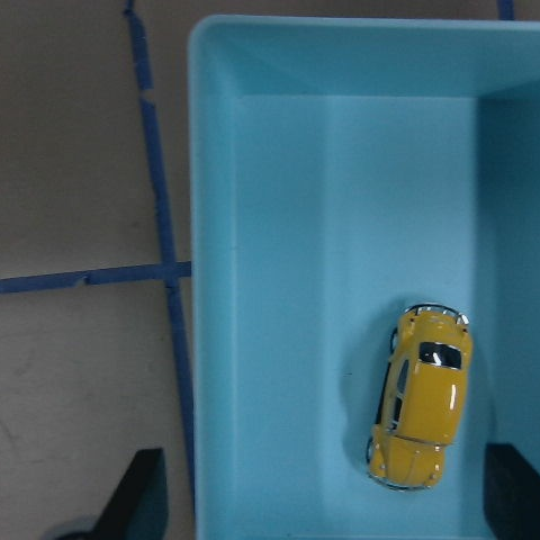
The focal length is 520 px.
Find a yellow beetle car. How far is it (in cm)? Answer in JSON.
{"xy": [421, 404], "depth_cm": 31.4}
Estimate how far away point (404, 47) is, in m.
0.26
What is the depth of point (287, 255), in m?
0.35
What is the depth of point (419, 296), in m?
0.35
